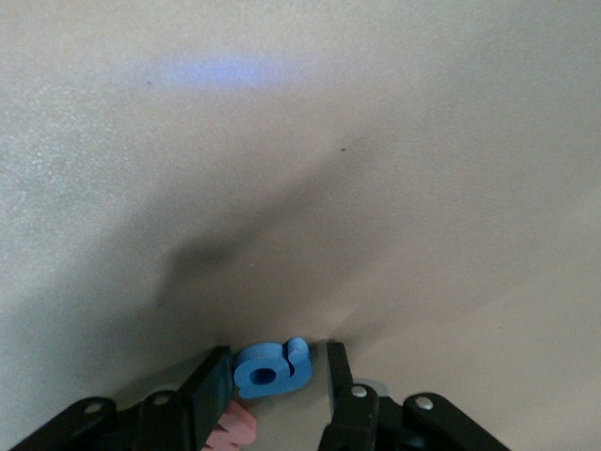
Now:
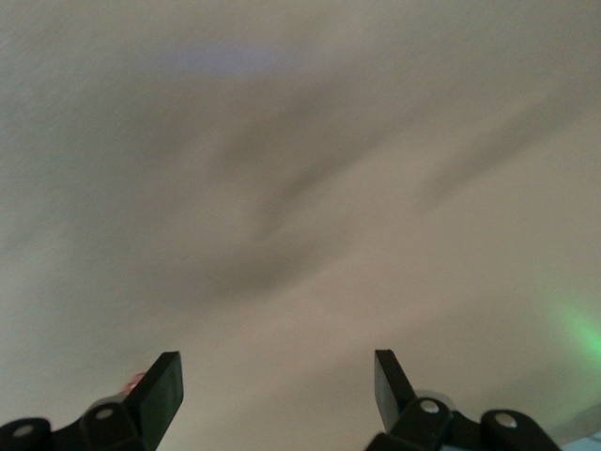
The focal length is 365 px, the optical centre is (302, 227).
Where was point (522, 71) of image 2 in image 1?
out of view
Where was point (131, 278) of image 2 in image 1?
[242, 194]
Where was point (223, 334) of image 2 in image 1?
[366, 324]
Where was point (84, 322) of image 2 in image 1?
[150, 287]
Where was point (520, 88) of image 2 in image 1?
out of view
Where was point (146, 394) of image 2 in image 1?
on the gripper
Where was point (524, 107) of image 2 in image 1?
out of view
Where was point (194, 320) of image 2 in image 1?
[328, 294]
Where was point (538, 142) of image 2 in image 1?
out of view
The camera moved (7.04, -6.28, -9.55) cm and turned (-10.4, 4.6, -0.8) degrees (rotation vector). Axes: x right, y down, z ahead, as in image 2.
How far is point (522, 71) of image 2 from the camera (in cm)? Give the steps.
Same point in image 1: out of view, so can't triangulate
Depth by eye ≈ 17.3 cm
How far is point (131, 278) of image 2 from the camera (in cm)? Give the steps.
Same point in image 1: (242, 194)
Lens distortion: small
With the camera's turn undone = (242, 194) rotated by (10.4, -4.6, 0.8) degrees = (210, 123)
Parallax in y = 123 − 278 = -155 px
Pixels from centre = 123 − 227 = -104 px
Depth = (focal length × move down − pixels from centre × move ahead) / parallax = (365 × (-6.28) − (-104) × (-9.55)) / (-155) = (-2292.2 − 993.2) / (-155) = -3285.4 / (-155) = 21.2 cm
